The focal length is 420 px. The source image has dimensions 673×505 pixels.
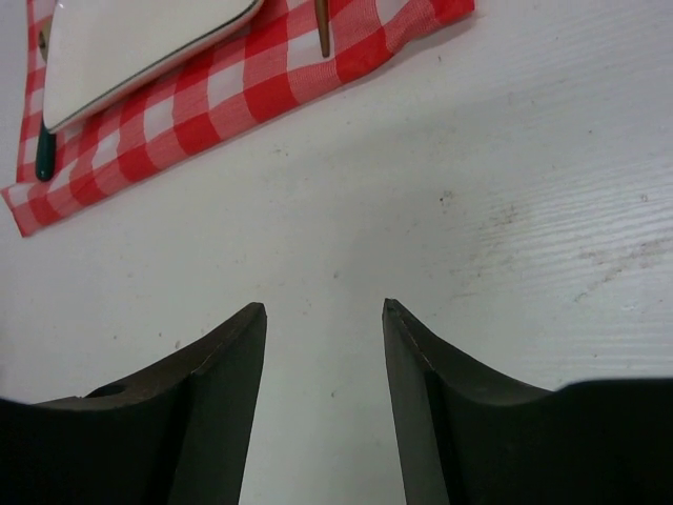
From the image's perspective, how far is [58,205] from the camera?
36.3 cm

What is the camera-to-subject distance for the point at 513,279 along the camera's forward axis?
0.188m

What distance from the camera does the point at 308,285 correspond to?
24.0cm

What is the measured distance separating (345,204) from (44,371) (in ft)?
1.025

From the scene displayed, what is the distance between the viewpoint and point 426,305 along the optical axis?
205 millimetres

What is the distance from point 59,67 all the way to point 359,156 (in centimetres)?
31.6

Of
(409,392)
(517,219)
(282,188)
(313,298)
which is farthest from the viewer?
(282,188)

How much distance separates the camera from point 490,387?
0.072m

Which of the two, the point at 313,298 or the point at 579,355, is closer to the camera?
the point at 579,355

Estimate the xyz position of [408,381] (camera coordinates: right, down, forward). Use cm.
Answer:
(1.6, 2.8, 9.3)

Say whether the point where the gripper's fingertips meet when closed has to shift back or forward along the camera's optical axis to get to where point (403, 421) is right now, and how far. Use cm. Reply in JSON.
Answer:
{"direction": "back", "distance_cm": 4.5}

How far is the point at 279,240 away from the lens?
0.840 ft

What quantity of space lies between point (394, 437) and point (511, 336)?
0.074 metres

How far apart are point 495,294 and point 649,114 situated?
0.324 ft

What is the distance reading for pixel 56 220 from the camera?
0.380 metres

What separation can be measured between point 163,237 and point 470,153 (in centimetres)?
22.4

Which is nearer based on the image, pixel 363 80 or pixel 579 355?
pixel 579 355

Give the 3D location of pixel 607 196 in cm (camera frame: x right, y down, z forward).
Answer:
(11.5, -2.5, 17.5)

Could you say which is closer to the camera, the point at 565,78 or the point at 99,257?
the point at 565,78

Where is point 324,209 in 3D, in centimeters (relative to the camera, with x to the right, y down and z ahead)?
(-0.8, -2.7, 24.4)

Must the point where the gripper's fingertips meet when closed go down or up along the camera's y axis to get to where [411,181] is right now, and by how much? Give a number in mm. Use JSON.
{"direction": "up", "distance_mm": 58}

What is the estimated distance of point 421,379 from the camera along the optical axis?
0.080m

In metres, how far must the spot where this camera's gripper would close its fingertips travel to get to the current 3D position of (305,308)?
0.091

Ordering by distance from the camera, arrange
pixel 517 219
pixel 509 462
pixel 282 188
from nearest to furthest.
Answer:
pixel 509 462 → pixel 517 219 → pixel 282 188

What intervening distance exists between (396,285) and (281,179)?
4.10 inches

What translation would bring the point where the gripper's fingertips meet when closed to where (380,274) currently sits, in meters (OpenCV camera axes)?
(0.027, -0.009, 0.071)

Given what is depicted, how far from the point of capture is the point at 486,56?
212 millimetres
